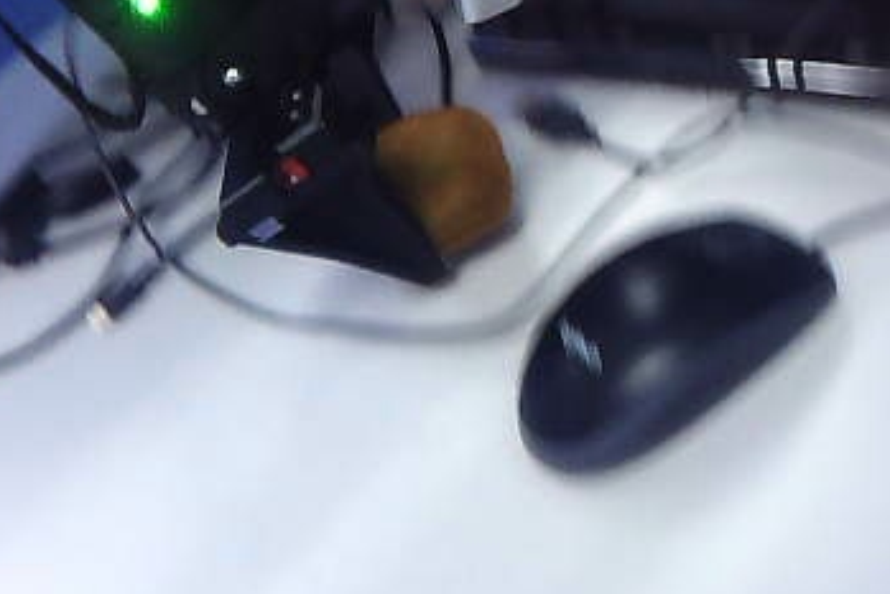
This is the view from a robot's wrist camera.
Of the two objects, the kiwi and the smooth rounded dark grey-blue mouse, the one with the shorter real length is the kiwi.
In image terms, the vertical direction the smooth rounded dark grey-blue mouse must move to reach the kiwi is up.
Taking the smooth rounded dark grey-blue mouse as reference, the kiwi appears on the left side in the photo.
